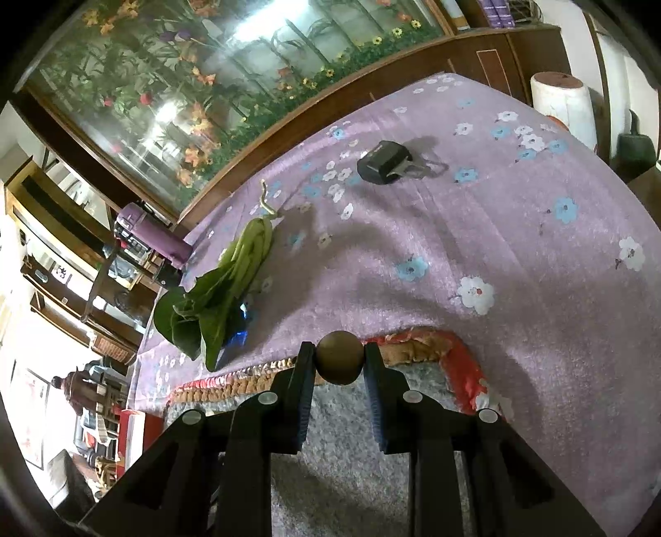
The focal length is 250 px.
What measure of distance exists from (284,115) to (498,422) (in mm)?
1279

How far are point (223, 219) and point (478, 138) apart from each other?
52.0 centimetres

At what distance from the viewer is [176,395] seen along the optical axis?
0.825ft

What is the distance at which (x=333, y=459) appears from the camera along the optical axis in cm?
13.0

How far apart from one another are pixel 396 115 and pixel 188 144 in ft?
3.961

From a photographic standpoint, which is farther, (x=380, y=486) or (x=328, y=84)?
(x=328, y=84)

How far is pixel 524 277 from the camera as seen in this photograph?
0.401 feet

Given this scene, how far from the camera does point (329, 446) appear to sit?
13.6 centimetres

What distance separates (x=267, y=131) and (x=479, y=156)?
44.45 inches

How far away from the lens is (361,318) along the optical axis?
0.585 ft

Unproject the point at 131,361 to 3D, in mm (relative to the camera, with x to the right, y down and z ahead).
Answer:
(-3468, 1303, 3090)

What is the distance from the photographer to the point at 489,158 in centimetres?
17.8

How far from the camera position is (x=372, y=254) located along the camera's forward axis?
206 millimetres

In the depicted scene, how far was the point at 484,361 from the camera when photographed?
11.6 cm

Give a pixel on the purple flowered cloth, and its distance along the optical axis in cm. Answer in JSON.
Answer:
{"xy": [496, 215], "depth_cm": 15.2}

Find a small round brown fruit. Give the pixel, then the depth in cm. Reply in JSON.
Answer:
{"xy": [340, 364], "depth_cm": 10.8}

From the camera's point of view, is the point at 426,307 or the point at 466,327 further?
the point at 426,307

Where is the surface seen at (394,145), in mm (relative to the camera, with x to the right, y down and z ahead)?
(60, -145, 233)

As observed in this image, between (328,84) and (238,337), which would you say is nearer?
(238,337)
